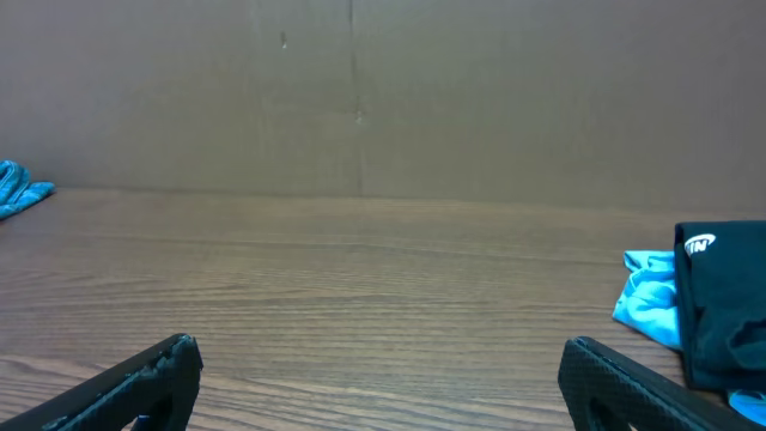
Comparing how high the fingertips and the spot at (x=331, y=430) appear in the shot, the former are higher.
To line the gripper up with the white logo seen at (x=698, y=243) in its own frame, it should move 29.0 centimetres to the right and 9.9 centimetres down.
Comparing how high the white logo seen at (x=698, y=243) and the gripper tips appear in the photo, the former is higher.
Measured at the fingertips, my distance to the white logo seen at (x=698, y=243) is 38.9 centimetres.
